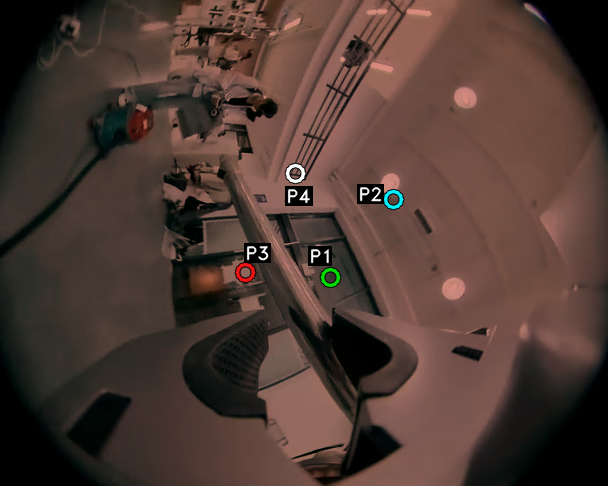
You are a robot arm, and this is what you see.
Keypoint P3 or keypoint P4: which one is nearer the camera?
keypoint P3
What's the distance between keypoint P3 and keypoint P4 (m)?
3.46
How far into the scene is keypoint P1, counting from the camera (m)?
3.76
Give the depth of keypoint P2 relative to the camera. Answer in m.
3.84
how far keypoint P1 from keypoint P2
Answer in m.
3.02
